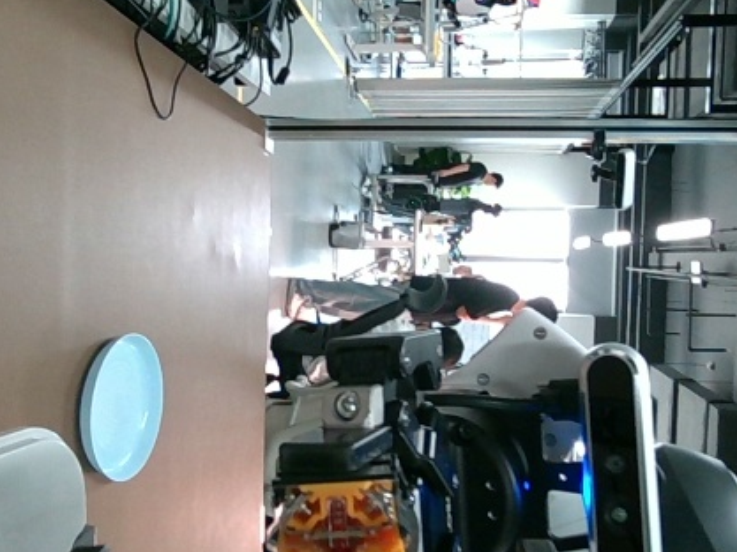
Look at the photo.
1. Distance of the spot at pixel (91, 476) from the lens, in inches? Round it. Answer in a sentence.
From where the picture was taken, the spot at pixel (91, 476) is about 33 in away.
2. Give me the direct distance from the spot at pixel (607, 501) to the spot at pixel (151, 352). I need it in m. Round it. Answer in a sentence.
The distance separating the spot at pixel (607, 501) and the spot at pixel (151, 352) is roughly 0.80 m.
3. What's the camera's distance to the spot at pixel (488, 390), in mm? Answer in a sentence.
The z-distance from the camera to the spot at pixel (488, 390) is 307 mm.
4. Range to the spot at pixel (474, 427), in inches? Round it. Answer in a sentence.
Along the camera's viewing axis, the spot at pixel (474, 427) is 11 in out.
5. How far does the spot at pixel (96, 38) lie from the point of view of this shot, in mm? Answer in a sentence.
The spot at pixel (96, 38) lies at roughly 829 mm from the camera.
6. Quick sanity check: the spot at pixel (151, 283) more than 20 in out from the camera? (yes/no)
Yes.
